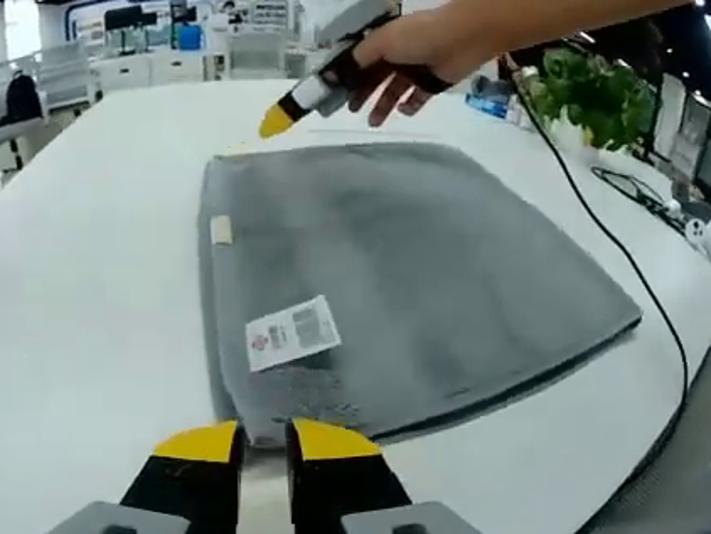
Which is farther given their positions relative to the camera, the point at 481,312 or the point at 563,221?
the point at 563,221

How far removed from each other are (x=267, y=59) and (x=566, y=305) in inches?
108.62

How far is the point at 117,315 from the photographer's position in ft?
0.60

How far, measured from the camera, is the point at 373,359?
0.20 m

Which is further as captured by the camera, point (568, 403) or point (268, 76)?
point (268, 76)

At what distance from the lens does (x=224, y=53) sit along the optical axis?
7.301 feet

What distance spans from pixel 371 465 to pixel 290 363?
0.11m

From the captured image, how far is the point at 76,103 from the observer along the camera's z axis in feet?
5.89

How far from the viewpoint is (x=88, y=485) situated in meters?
0.10

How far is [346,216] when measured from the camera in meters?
0.32

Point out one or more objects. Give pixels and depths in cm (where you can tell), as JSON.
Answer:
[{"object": "white table", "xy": [73, 272], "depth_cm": 20.3}, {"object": "grey towel", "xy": [427, 272], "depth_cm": 27.1}, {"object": "black cable", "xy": [600, 228]}, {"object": "potted plant", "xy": [587, 103]}, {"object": "white label", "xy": [292, 334], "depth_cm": 19.7}]

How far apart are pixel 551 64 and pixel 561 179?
1.607ft

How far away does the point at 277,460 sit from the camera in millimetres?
140

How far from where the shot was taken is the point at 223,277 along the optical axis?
0.750 ft

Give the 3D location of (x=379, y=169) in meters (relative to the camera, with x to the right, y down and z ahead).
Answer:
(0.033, -0.119, 0.430)

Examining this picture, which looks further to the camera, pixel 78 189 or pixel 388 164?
pixel 388 164

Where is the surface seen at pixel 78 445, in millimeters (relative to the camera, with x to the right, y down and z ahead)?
(-124, 87, 114)

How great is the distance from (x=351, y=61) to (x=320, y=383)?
10.03 inches
